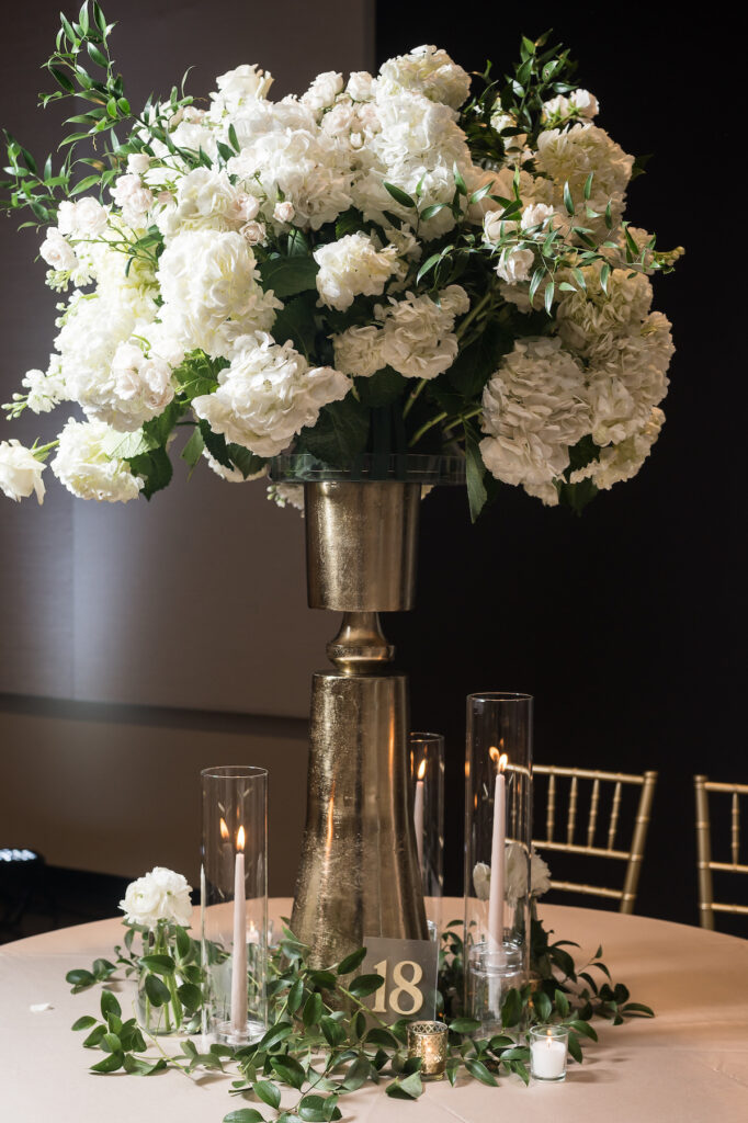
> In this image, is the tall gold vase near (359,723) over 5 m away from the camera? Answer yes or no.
no
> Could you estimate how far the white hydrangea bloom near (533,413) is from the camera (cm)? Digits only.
214.6
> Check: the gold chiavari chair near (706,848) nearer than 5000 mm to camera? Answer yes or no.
yes
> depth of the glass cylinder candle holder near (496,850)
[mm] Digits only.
2201
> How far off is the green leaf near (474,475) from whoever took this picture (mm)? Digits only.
2219
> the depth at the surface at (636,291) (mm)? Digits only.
2198
